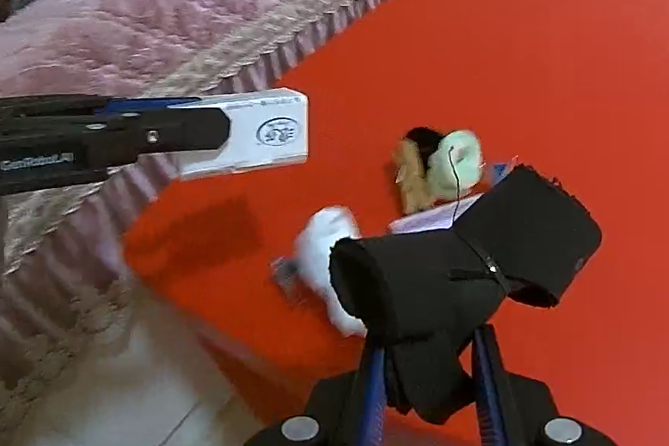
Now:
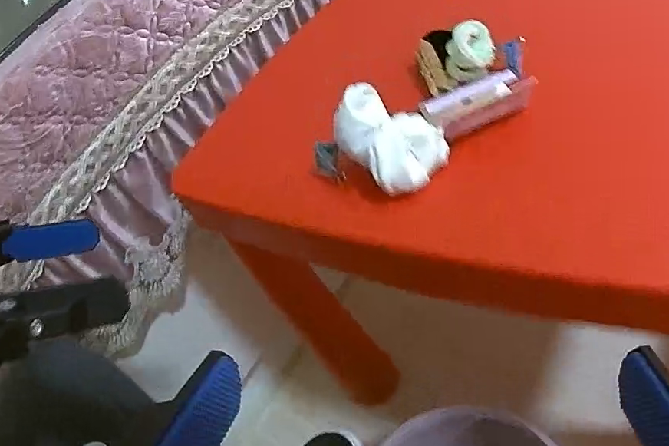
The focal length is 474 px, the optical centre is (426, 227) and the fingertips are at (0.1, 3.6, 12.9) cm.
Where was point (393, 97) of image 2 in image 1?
[363, 208]
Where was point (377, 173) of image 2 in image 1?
[336, 311]
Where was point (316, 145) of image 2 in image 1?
[275, 257]
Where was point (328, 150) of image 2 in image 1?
[287, 269]
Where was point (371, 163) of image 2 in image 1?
[331, 299]
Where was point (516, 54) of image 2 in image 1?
[505, 176]
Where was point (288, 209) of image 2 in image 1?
[238, 322]
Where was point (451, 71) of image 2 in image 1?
[431, 185]
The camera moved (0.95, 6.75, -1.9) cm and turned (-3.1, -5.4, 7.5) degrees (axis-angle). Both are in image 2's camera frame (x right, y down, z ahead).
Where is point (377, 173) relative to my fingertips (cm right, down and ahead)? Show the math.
Match in image 1: (336, 311)
Lens distortion: small
Without the rotation = (336, 311) rotated by (3.1, 5.4, -7.5) degrees = (392, 292)
Disparity in y = 292 - 173 = 119 px
Pixels from centre = 292 - 227 = 65 px
Depth = (focal length * move down - pixels from centre * move ahead) / disparity = (474 * 6.75 - 65 * (-1.9)) / 119 = (3199.5 - (-123.5)) / 119 = 3323 / 119 = 27.9 cm
Right of the camera = (x - centre x) * depth / focal length = (377 - 426) * 27.9 / 474 = -2.9 cm
Down from the camera = (y - centre y) * depth / focal length = (173 - 227) * 27.9 / 474 = -3.2 cm
From the fingertips = (right, down, depth) - fingertips = (-2.9, -3.2, 27.9) - (0.1, 3.6, 12.9) = (-3.0, -6.8, 15.0) cm
Between the fingers? no
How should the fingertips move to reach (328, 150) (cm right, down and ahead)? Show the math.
Match in image 1: (287, 269)
Lens distortion: small
Without the rotation = (287, 269) rotated by (3.1, 5.4, -7.5) degrees = (339, 257)
Disparity in y = 257 - 150 = 107 px
Pixels from centre = 257 - 227 = 30 px
Depth = (focal length * move down - pixels from centre * move ahead) / disparity = (474 * 6.75 - 30 * (-1.9)) / 107 = (3199.5 - (-57)) / 107 = 3256.5 / 107 = 30.4 cm
Right of the camera = (x - centre x) * depth / focal length = (328 - 426) * 30.4 / 474 = -6.3 cm
Down from the camera = (y - centre y) * depth / focal length = (150 - 227) * 30.4 / 474 = -4.9 cm
From the fingertips = (right, down, depth) - fingertips = (-6.3, -4.9, 30.4) - (0.1, 3.6, 12.9) = (-6.4, -8.5, 17.5) cm
Between the fingers? no
